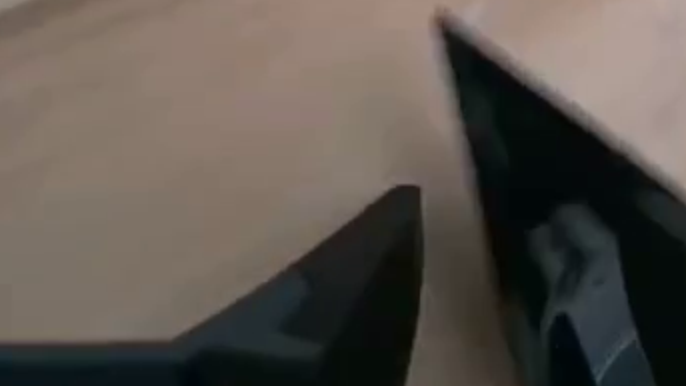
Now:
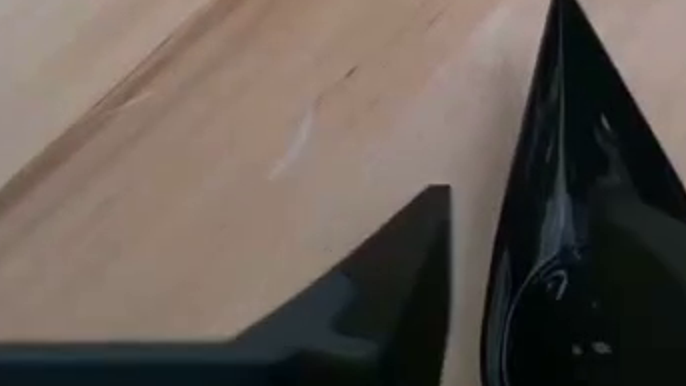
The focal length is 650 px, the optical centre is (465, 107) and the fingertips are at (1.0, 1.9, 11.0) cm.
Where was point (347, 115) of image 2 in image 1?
[519, 10]
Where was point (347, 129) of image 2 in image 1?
[518, 22]
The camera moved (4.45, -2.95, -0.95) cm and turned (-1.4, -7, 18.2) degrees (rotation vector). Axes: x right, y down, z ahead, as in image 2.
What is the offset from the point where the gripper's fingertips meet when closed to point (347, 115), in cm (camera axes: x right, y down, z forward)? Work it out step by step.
In image 1: (519, 10)
Lens distortion: small
Corrected for the turn = (519, 10) rotated by (1.4, 7, -18.2) degrees = (563, -33)
Disparity in x = 563 - 347 = 216 px
Pixels from centre = 563 - 465 = 98 px
Depth = (focal length × move right - pixels from centre × move ahead) / disparity = (650 × 4.45 - 98 × (-0.95)) / 216 = (2892.5 - (-93.1)) / 216 = 2985.6 / 216 = 13.8 cm
Right of the camera = (x - centre x) × depth / focal length = (347 - 465) × 13.8 / 650 = -2.5 cm
Down from the camera = (y - centre y) × depth / focal length = (115 - 107) × 13.8 / 650 = 0.2 cm
From the fingertips = (right, down, depth) - fingertips = (-2.5, 0.2, 13.8) - (1.0, 1.9, 11.0) = (-3.5, -1.7, 2.8) cm
If I closed now, would that point be between the fingertips? no
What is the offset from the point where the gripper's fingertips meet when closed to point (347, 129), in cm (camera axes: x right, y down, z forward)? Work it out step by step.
In image 1: (518, 22)
Lens distortion: small
Corrected for the turn = (518, 22) rotated by (1.4, 7, -18.2) degrees = (566, -21)
Disparity in x = 566 - 347 = 219 px
Pixels from centre = 566 - 465 = 101 px
Depth = (focal length × move right - pixels from centre × move ahead) / disparity = (650 × 4.45 - 101 × (-0.95)) / 219 = (2892.5 - (-95.95)) / 219 = 2988.45 / 219 = 13.6 cm
Right of the camera = (x - centre x) × depth / focal length = (347 - 465) × 13.6 / 650 = -2.5 cm
Down from the camera = (y - centre y) × depth / focal length = (129 - 107) × 13.6 / 650 = 0.5 cm
From the fingertips = (right, down, depth) - fingertips = (-2.5, 0.5, 13.6) - (1.0, 1.9, 11.0) = (-3.5, -1.4, 2.6) cm
If I closed now, would that point be between the fingertips? no
